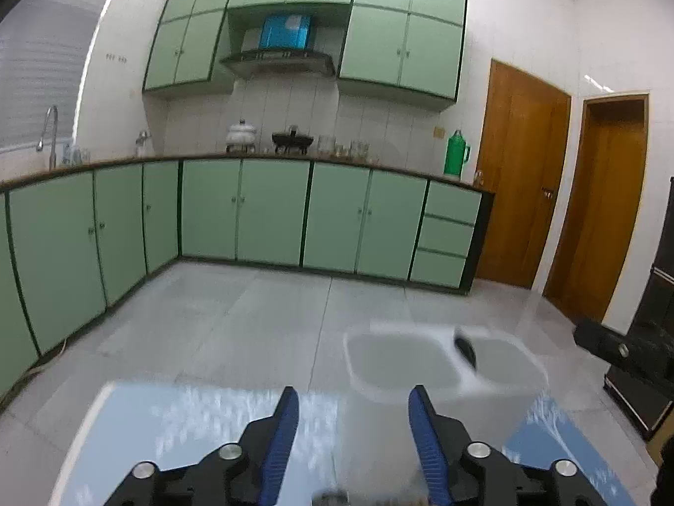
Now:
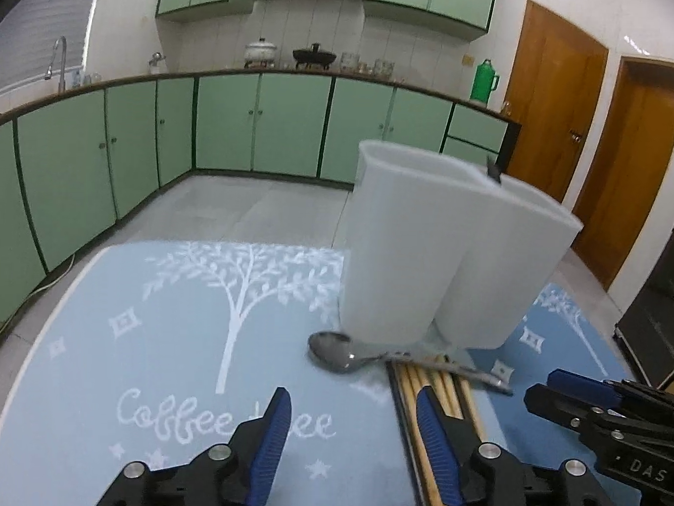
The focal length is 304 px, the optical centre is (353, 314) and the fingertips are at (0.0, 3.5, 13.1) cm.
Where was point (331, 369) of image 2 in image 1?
out of view
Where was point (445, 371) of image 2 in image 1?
out of view
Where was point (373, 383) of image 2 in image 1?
out of view
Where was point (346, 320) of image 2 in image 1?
[341, 476]
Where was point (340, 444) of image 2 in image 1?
out of view
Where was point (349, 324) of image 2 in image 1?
[344, 479]
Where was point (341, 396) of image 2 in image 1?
out of view
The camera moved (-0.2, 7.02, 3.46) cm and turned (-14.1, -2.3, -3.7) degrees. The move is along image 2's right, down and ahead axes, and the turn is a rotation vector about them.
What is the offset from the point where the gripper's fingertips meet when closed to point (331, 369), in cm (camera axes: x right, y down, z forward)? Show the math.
Match in image 1: out of view, so can't triangulate
Estimated depth ≈ 18.7 cm
Right of the camera = (x - centre x) × depth / focal length = (331 - 353) × 18.7 / 304 = -1.4 cm
Down from the camera = (y - centre y) × depth / focal length = (369 - 314) × 18.7 / 304 = 3.4 cm
Offset = (right, down, depth) - fingertips = (-1.4, 3.4, 18.7) - (0.0, 3.5, 13.1) = (-1.4, -0.1, 5.6) cm
Would closing now pinch that exact spot? no
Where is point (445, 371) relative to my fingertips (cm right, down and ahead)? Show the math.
Match in image 1: out of view, so can't triangulate
Estimated depth ≈ 19.7 cm
Right of the camera ≈ 6.3 cm
Down from the camera ≈ 3.9 cm
Offset = (right, down, depth) - fingertips = (6.3, 3.9, 19.7) - (0.0, 3.5, 13.1) = (6.3, 0.4, 6.6) cm
Would closing now pinch that exact spot? no
